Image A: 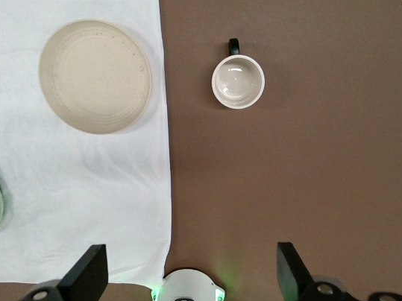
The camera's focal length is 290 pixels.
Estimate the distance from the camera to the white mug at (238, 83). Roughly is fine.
0.59 metres
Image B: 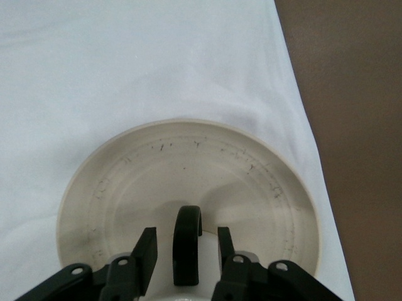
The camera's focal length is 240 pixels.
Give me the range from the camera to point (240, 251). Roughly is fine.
0.13 metres
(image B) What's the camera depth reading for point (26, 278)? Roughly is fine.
0.25 metres
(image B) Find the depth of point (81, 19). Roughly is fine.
0.20 metres
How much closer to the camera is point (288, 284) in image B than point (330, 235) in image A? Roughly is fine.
0.59 metres
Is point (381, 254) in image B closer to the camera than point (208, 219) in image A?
yes
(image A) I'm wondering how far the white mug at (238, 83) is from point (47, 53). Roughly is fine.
0.39 metres
